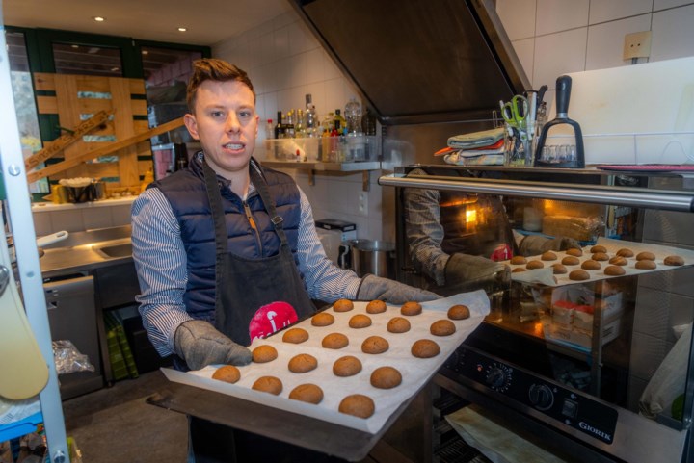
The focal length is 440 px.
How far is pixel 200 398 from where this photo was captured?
2.46 feet

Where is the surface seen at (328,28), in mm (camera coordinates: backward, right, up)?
(-1845, -79, 859)

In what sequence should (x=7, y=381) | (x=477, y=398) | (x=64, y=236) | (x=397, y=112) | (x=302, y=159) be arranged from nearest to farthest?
1. (x=7, y=381)
2. (x=477, y=398)
3. (x=64, y=236)
4. (x=397, y=112)
5. (x=302, y=159)

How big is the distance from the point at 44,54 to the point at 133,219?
105 inches

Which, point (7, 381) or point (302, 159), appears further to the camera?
point (302, 159)

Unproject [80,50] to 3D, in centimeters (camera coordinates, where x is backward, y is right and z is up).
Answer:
(-317, -193, 131)

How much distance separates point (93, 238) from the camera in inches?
116

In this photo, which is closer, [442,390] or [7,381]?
[7,381]

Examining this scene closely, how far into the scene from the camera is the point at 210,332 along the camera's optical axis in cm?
98

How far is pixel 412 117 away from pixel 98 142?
250 cm

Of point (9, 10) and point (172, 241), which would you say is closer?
point (172, 241)

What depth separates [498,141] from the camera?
3.73 feet

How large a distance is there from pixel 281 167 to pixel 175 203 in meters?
1.94

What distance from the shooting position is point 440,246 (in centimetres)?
110

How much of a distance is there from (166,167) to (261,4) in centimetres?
169

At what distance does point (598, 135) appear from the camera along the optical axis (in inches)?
43.4

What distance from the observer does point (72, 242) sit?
2852 mm

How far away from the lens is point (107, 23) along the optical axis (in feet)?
9.53

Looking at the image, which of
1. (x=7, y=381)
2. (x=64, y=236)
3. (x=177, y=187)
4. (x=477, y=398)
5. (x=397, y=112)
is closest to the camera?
(x=7, y=381)

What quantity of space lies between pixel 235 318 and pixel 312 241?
1.18 ft

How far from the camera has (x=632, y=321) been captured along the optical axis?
0.76 meters

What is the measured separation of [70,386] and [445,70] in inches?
98.6

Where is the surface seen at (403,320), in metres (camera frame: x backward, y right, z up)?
(-1.10, 0.14, -0.22)
